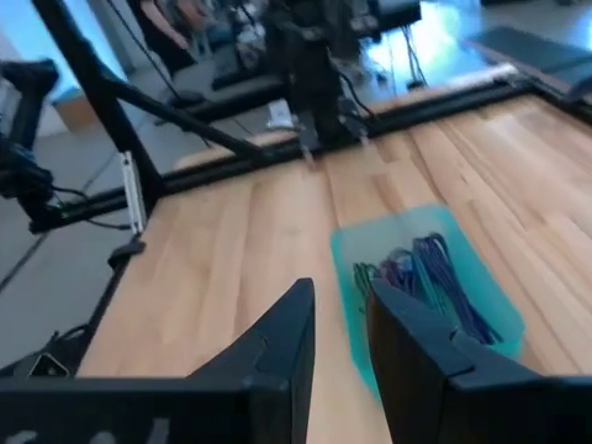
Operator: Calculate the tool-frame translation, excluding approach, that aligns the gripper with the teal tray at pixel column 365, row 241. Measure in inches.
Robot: 2.4 inches right, then 5.1 inches down
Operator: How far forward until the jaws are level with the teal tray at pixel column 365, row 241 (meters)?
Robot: 0.345 meters
